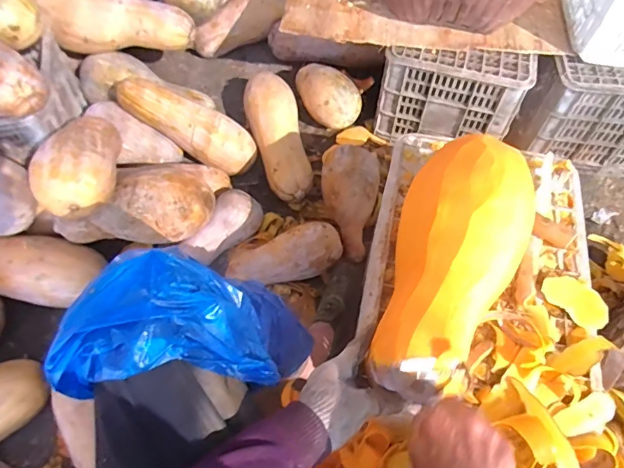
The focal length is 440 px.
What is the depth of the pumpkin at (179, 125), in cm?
104.6
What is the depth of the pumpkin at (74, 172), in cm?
84.9
